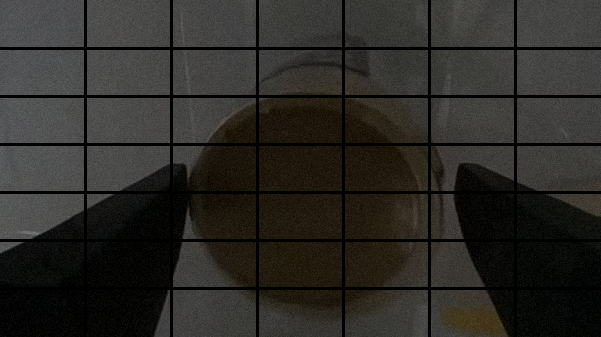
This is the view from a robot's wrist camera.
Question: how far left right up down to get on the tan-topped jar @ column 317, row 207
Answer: Left: 3 millimeters and down: 1 millimeter.

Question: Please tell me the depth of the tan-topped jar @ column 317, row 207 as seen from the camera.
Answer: Approximately 103 millimeters.

